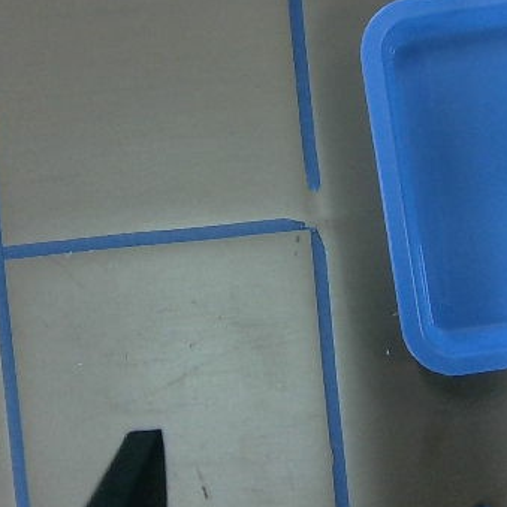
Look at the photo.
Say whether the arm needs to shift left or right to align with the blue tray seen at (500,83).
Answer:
Confirmed: right.
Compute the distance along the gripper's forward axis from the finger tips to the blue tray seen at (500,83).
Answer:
Around 36.4 cm to go.
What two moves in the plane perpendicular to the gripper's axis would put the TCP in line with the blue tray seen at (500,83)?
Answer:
Move the gripper 11.2 cm right and 9.4 cm up.
